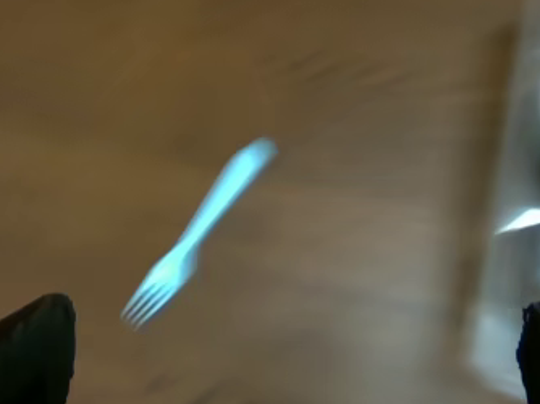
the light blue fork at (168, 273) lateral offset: Left: 4 in.
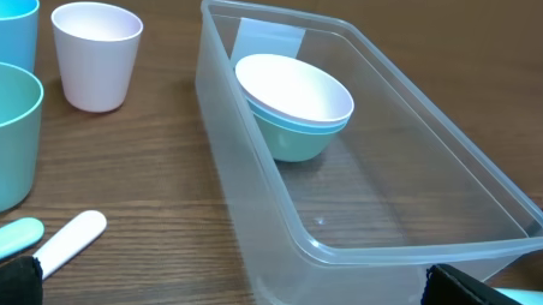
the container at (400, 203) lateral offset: Right: 6 in.
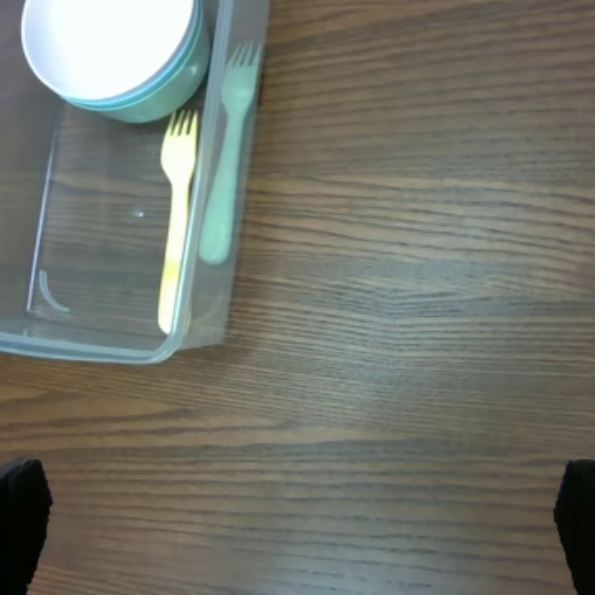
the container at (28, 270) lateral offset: Left: 8 in.
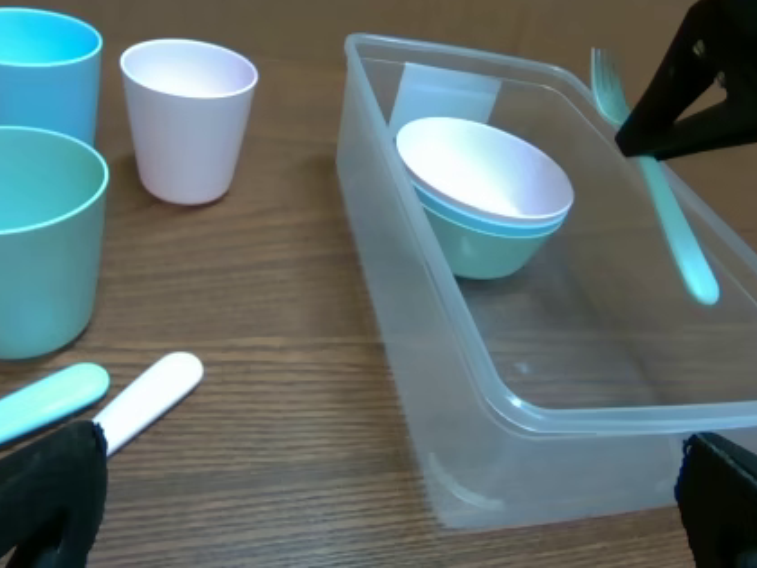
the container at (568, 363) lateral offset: Right: 4 in.
